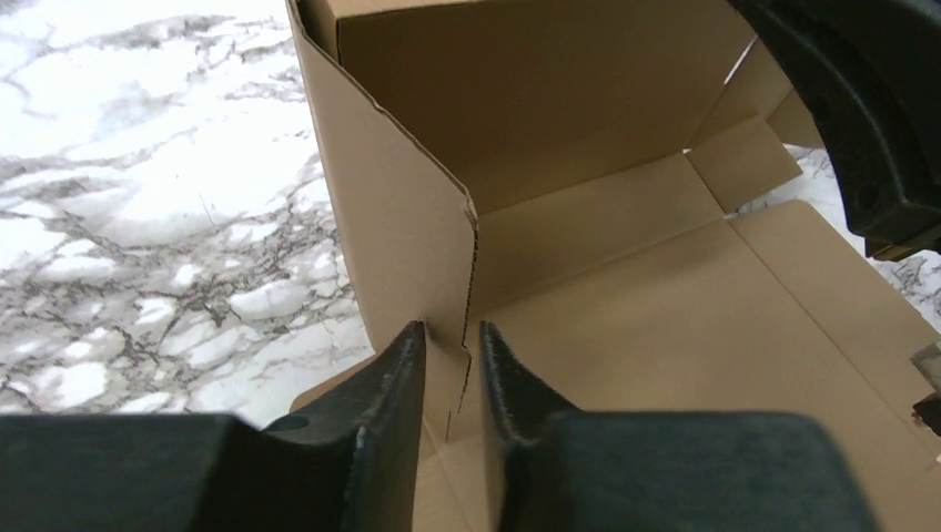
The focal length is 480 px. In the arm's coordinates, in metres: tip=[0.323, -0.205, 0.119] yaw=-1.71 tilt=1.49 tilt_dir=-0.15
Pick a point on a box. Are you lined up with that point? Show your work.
Box: at (554, 132)
Where the gripper would land, going straight down: (430, 428)
Offset right in the picture: about 0.057 m
Offset up in the picture: about 0.143 m
Picture right, in the arm's axes = (cos(yaw), sin(yaw)) = (cos(-1.71), sin(-1.71)) = (-0.139, -0.990)
Picture up, in the arm's axes = (-sin(yaw), cos(yaw)) = (0.990, -0.139)
Move = offset right * picture right + offset up * picture up = 0.057 * (-0.139, -0.990) + 0.143 * (0.990, -0.139) = (0.134, -0.076) m
Goal = tip + move = (0.323, -0.205) + (0.134, -0.076) = (0.457, -0.281) m
Length of the move = sqrt(0.134^2 + (-0.076)^2) = 0.154 m
Lined up (within 0.02 m)? 0.154 >= 0.02, so no
